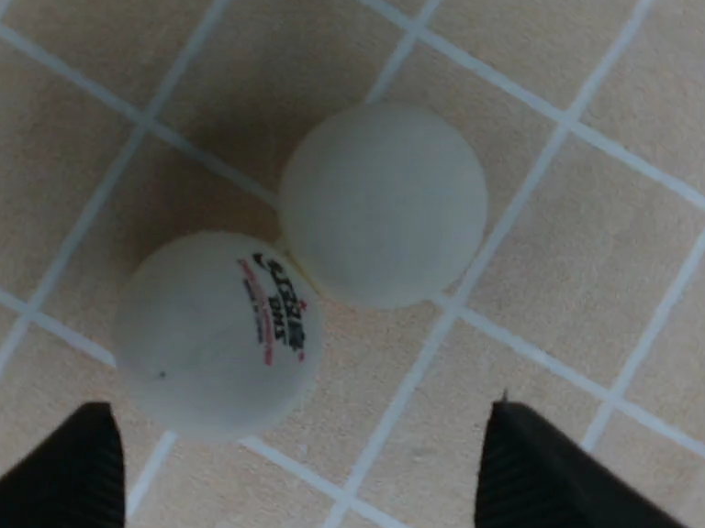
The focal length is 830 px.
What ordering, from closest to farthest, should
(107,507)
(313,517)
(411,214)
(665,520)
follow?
(665,520), (107,507), (411,214), (313,517)

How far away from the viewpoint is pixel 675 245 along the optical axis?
19.0 centimetres

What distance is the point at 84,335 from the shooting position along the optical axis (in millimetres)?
176

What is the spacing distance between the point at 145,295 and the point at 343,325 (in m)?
0.050

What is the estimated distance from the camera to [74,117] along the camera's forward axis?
0.177 m

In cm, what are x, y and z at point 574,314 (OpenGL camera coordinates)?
(4.8, -1.1, -18.7)

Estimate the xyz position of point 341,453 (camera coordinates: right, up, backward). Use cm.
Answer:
(-0.3, -4.1, -18.1)

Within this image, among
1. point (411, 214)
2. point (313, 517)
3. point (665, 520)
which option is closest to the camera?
point (665, 520)

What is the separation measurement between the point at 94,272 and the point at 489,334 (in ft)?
0.287

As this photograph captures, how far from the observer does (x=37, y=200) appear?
0.576ft

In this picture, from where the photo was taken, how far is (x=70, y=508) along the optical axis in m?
0.095

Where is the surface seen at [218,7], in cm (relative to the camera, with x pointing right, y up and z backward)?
(-2.9, 5.6, -18.0)

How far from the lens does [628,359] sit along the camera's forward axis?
0.188 meters

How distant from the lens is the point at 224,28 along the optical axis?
0.592ft

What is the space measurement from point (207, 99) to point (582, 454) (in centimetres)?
11.4

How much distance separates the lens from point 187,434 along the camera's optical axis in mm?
151

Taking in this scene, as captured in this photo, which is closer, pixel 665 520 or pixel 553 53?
pixel 665 520

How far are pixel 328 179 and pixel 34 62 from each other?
0.076 metres

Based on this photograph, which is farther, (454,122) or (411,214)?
(454,122)

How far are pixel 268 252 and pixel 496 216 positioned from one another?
0.058 meters

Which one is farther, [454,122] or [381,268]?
[454,122]

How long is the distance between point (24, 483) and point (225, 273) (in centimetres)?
6.3

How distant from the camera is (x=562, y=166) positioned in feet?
0.615
